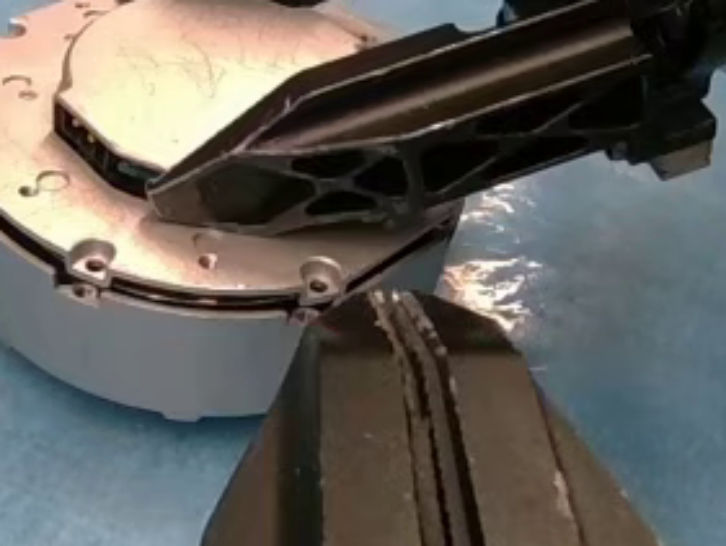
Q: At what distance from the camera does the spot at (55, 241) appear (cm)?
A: 15.1cm
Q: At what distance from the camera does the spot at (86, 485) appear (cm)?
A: 16.0cm
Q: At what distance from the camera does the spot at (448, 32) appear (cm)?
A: 14.5cm
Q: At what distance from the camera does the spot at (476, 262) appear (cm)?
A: 21.9cm
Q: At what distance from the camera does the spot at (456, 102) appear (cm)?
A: 14.0cm
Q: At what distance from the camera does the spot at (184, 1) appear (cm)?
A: 18.7cm
